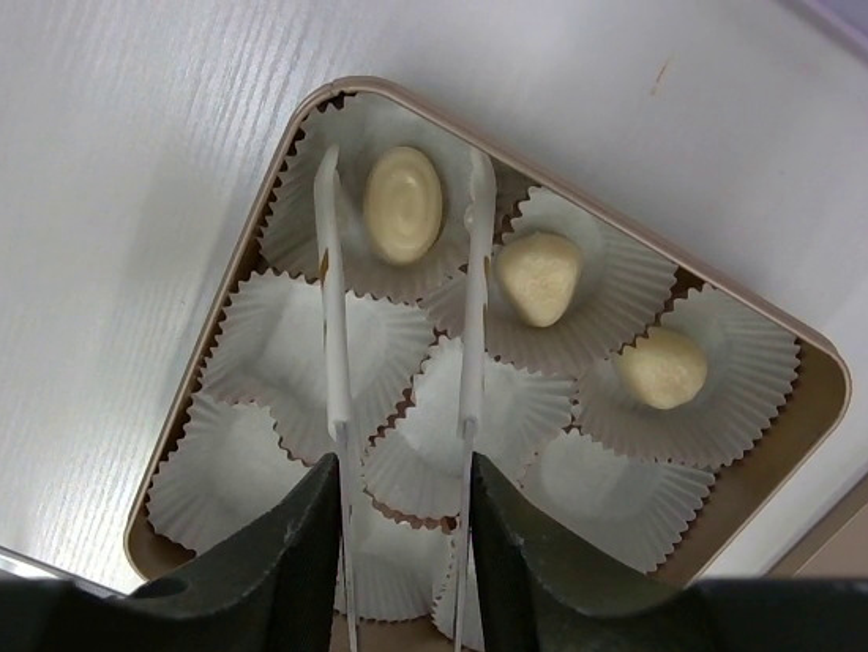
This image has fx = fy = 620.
Would a person facing the camera need to reach to their left to get the paper cup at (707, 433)? yes
Turning the image 90 degrees clockwise, in which half would the paper cup land, top or bottom? bottom
